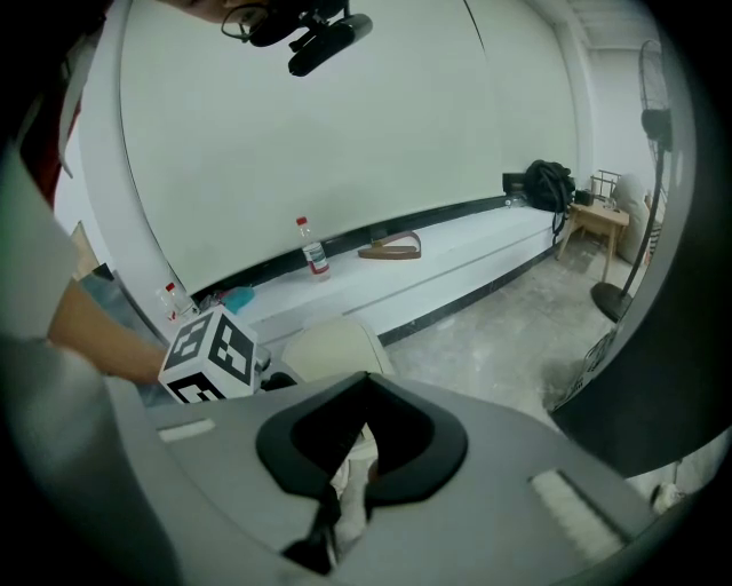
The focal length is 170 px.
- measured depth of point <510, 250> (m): 0.767
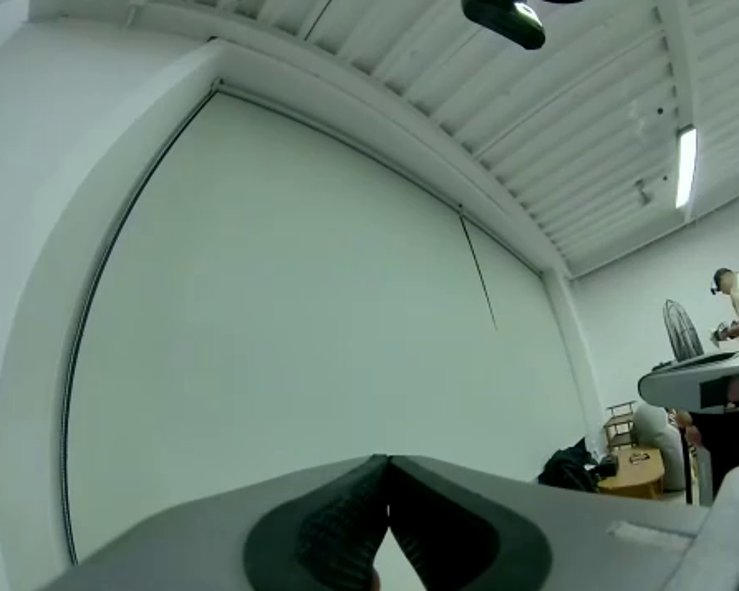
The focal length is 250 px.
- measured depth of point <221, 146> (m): 0.843
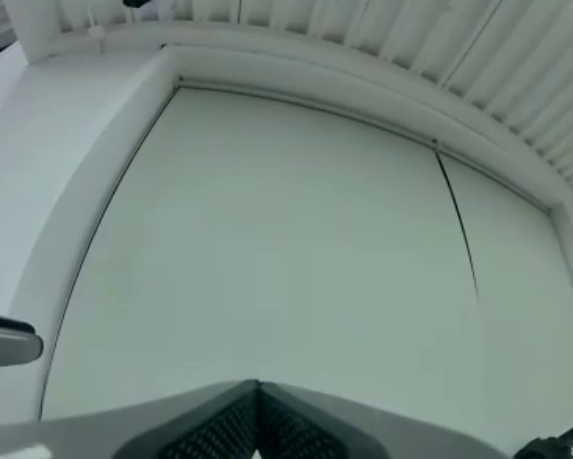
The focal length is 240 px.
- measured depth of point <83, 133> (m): 0.716
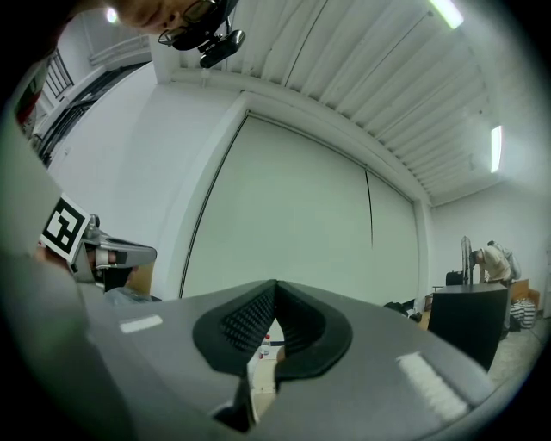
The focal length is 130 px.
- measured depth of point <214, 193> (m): 0.936
